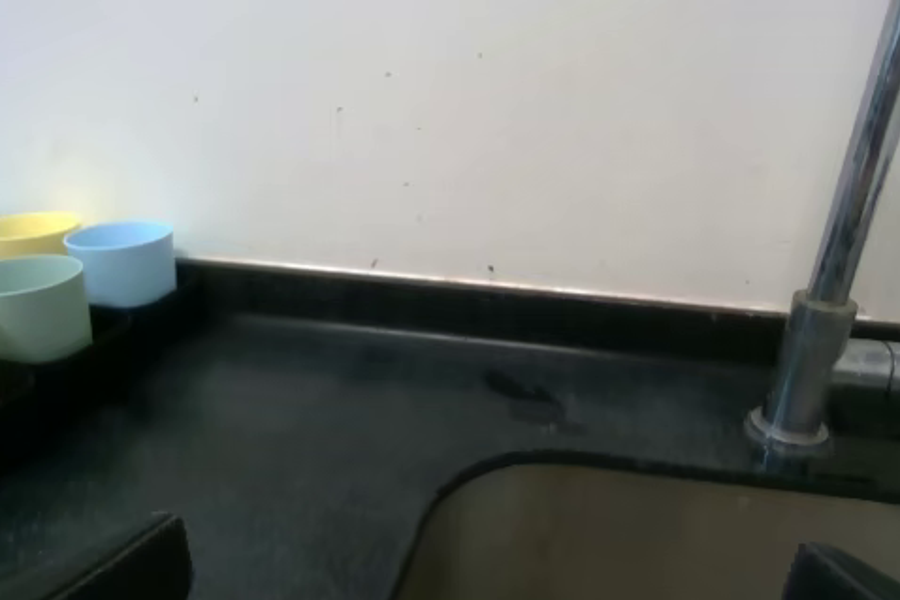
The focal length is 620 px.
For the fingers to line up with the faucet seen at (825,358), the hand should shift 8.0 inches to the right.
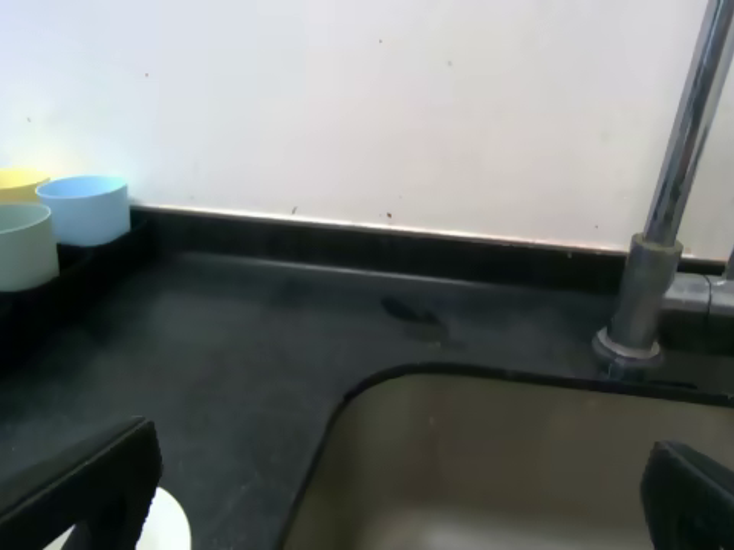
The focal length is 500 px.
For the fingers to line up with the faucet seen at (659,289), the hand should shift 7.6 inches to the right.
